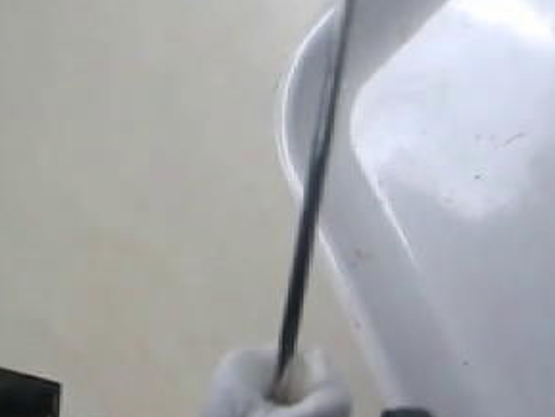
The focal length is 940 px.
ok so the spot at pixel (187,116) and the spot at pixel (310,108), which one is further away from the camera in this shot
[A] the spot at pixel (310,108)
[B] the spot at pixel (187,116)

B

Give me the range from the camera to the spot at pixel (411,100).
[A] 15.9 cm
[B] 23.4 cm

B

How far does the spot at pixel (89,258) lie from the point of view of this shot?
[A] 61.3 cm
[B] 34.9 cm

B

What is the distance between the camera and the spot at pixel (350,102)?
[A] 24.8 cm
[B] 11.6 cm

A

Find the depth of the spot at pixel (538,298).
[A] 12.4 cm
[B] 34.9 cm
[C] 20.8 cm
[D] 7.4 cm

C

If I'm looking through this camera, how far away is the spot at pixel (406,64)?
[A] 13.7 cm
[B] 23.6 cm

B

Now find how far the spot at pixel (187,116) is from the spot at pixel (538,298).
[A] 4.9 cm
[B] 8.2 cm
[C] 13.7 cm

C

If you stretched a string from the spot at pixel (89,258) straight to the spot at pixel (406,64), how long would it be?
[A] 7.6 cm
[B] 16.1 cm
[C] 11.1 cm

B

